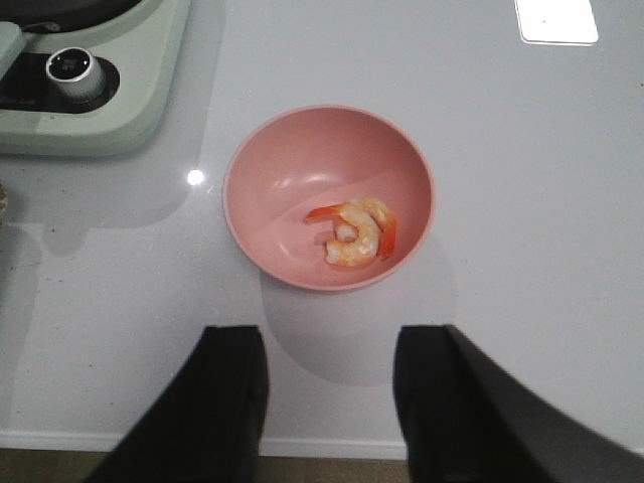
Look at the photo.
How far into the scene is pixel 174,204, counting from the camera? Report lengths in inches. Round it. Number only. 15
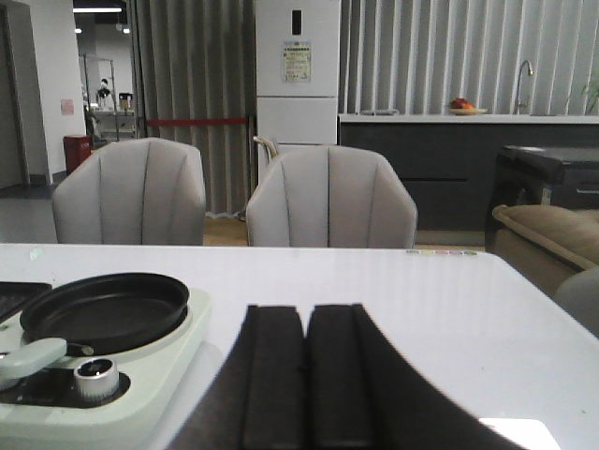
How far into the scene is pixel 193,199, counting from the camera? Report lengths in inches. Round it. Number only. 55
